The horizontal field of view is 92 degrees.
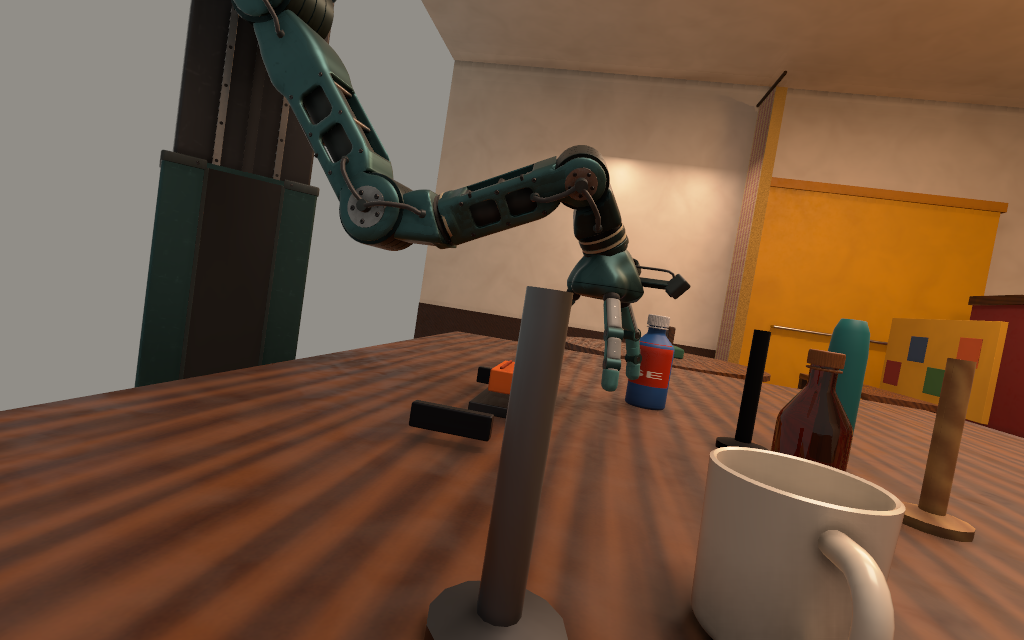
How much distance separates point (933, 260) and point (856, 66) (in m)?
1.75

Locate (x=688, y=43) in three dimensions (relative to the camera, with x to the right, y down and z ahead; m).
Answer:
(1.448, -2.269, 4.095)

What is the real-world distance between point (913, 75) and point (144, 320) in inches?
213.37

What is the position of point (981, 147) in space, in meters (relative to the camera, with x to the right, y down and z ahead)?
(4.103, -1.508, 4.361)

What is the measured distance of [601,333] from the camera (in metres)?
4.89

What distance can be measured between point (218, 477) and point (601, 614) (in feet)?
0.77

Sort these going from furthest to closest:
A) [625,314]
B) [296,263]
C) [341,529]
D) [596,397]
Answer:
[296,263] → [596,397] → [625,314] → [341,529]

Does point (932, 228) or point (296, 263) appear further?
point (932, 228)

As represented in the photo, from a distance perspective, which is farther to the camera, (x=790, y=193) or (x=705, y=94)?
(x=705, y=94)

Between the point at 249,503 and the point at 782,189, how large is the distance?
197.06 inches

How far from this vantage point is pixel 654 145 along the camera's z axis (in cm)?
478.7

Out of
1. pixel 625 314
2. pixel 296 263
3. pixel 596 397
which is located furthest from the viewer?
pixel 296 263

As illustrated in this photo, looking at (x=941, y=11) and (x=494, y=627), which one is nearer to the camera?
(x=494, y=627)

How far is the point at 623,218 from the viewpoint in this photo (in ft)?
15.91

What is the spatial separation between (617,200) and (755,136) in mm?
1314

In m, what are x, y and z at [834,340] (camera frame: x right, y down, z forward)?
(0.378, 0.024, 0.585)

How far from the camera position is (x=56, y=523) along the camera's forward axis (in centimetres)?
23.0

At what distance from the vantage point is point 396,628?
195mm

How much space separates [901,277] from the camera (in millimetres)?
4276

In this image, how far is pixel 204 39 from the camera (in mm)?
778

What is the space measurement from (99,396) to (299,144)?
1.941 feet

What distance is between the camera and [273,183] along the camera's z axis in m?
0.85

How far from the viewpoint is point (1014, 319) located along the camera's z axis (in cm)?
354.6
